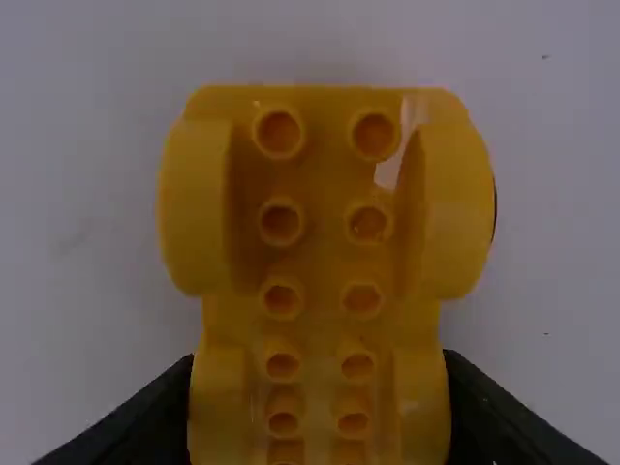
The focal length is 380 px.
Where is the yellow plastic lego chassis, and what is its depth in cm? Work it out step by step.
Location: (320, 183)
Endpoints: (170, 275), (480, 275)
Size in the image = 480 - 170 = 310 px
Actual size ~ 5.3 cm
Distance from the camera = focal length * actual size / size in the image = 380 * 5.3 / 310 = 6.5 cm
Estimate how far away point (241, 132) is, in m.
0.065
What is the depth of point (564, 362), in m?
0.115
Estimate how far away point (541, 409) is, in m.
0.119
